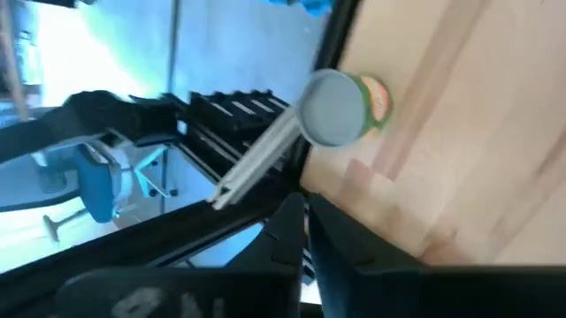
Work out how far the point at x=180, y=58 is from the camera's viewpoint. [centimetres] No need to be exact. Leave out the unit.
184
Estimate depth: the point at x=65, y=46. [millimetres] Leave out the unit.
3040
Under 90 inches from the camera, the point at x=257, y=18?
Yes.
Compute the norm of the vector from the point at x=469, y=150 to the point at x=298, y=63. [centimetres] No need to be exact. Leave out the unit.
113
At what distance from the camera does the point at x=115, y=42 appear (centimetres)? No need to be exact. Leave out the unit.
236
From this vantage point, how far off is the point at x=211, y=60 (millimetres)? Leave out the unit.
1647
